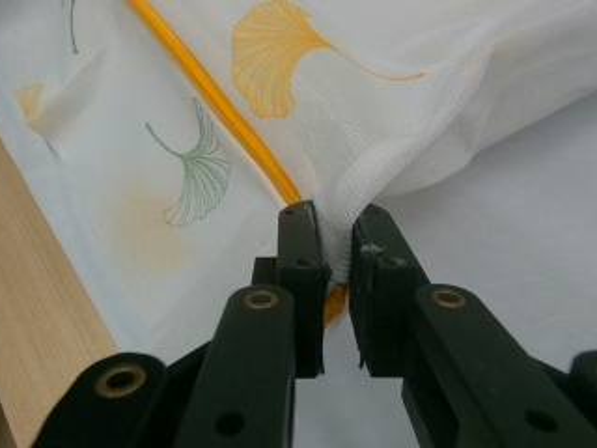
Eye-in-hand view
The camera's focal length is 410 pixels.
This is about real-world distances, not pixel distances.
The segment joining the spot at pixel (349, 428) and the spot at pixel (538, 374) has a length of 9.3 centimeters.
The distance from the camera to the spot at pixel (334, 424) is 13.4 centimeters.
Depth-wise, of the spot at pixel (349, 428) and the spot at pixel (62, 90), the nearer is the spot at pixel (349, 428).
The spot at pixel (538, 374) lies at roughly 5.3 centimeters from the camera.
